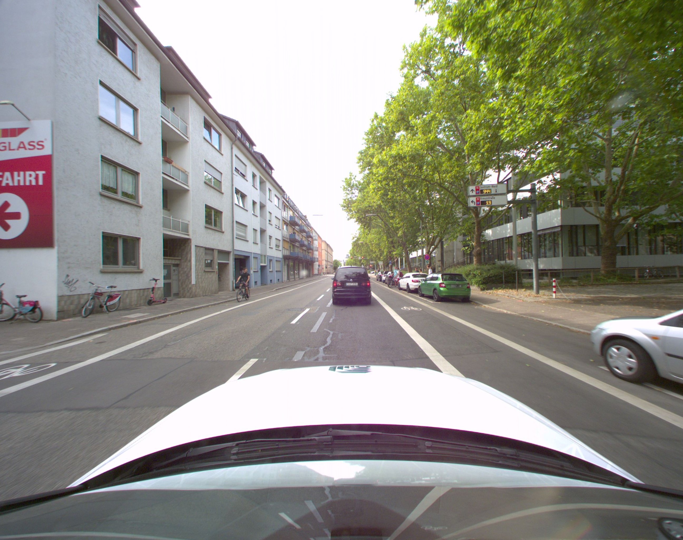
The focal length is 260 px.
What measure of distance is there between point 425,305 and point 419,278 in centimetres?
600

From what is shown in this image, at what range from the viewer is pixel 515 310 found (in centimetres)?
997

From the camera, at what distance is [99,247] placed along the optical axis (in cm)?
955

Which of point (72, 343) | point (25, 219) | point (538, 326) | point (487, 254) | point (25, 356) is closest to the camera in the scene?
point (25, 356)

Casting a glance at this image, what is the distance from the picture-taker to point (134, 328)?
295 inches

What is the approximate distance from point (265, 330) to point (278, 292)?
1421cm

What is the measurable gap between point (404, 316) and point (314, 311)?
3270 mm

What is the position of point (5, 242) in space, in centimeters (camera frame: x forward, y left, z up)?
(821, 1094, 82)

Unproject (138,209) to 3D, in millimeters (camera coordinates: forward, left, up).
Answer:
(11372, 9234, 2583)

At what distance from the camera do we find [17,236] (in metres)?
8.21

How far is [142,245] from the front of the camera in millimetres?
11507

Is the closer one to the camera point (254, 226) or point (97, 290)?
point (97, 290)

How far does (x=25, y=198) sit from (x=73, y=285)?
9.80ft

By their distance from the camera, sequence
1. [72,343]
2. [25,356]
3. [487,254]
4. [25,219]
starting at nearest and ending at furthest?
[25,356] → [72,343] → [25,219] → [487,254]

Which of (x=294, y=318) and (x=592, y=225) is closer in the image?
(x=294, y=318)

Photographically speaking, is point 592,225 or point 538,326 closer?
point 538,326

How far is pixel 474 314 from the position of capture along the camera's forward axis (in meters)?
9.09

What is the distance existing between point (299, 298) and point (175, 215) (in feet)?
29.0

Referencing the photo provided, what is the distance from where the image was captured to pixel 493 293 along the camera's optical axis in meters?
14.3

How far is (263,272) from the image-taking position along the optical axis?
29.0 metres

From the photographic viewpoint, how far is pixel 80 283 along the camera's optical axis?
890cm

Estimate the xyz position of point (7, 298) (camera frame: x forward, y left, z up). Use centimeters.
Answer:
(792, 1051, -91)

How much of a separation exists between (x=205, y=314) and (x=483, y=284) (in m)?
15.1
